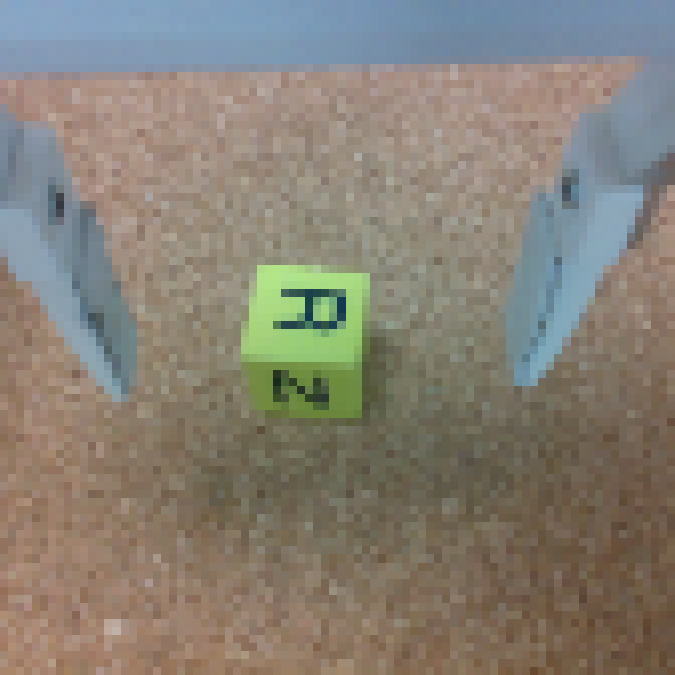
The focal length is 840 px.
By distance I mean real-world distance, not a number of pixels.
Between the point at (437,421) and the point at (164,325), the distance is 10 cm.
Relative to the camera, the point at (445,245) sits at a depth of 31 cm.
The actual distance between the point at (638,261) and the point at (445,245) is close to 7 cm.
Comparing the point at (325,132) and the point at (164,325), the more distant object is the point at (325,132).
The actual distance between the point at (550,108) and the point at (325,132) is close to 9 cm.
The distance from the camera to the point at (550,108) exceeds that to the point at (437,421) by 7 cm.
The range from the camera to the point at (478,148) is 33 cm.
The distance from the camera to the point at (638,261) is 30 cm.
